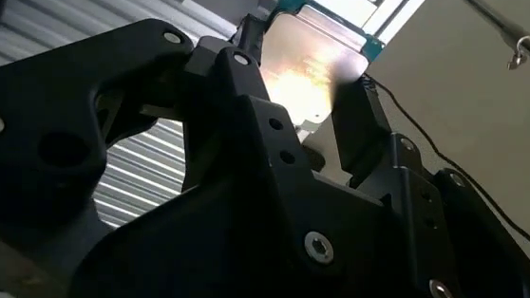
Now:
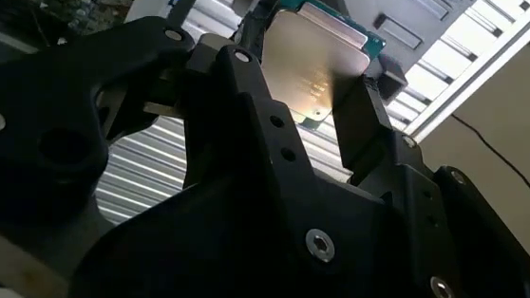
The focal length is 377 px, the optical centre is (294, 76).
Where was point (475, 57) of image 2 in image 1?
[380, 0]
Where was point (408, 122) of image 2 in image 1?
hidden
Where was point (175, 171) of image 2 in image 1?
hidden
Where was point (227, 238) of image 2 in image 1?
on the gripper
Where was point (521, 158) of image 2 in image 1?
[509, 159]
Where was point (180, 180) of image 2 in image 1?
hidden
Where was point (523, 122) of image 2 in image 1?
[509, 121]
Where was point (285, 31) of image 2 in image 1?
moved
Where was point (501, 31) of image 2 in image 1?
out of view
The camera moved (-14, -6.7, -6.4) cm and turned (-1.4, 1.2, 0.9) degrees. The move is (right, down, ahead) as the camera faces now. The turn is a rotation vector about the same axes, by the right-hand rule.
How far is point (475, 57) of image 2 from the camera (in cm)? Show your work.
Match in image 1: (380, 0)
Lens distortion: small
With the camera's turn undone = (380, 0) rotated by (1.4, -1.2, -0.9) degrees = (371, -11)
Parallax in x = 371 − 475 = -104 px
Pixels from centre = 371 − 294 = 77 px
Depth = (focal length × move right − pixels from centre × move ahead) ÷ parallax = (377 × (-14) − 77 × (-6.4)) ÷ (-104) = (-5278 − (-492.8)) ÷ (-104) = -4785.2 ÷ (-104) = 46.0 cm
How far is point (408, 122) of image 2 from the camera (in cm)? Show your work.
Match in image 1: hidden, so can't triangulate
Estimated depth ≈ 51.0 cm
